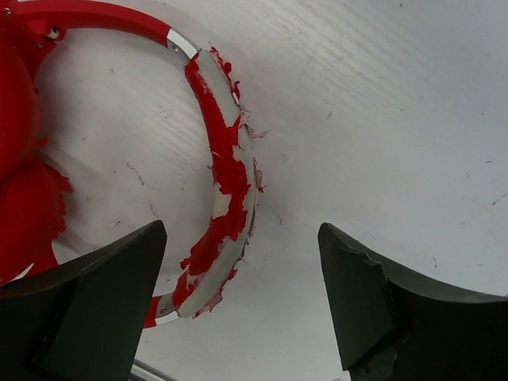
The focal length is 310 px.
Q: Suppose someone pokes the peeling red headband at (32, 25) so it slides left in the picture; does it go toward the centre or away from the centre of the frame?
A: Away from the centre.
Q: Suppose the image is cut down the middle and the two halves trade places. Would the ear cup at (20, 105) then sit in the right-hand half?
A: Yes.
